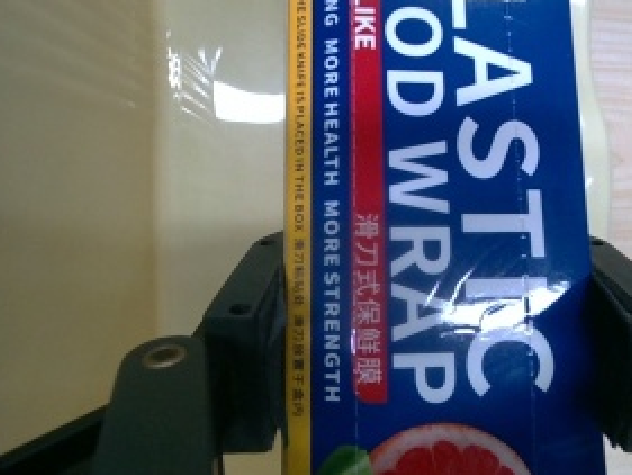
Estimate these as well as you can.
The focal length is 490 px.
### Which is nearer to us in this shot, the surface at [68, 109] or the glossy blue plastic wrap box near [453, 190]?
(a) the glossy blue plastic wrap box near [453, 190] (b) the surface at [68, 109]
(a) the glossy blue plastic wrap box near [453, 190]

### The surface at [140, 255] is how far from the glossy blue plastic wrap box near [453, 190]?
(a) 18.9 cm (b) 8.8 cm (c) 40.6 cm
(a) 18.9 cm

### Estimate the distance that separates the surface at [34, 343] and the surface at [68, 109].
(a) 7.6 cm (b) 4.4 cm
(a) 7.6 cm

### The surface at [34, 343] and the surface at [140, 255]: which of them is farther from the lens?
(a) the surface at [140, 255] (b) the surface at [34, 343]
(a) the surface at [140, 255]

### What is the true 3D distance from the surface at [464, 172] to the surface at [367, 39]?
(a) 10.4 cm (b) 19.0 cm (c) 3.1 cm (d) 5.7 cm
(c) 3.1 cm

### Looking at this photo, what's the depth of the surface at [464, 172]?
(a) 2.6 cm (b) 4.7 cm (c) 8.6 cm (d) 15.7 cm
(c) 8.6 cm

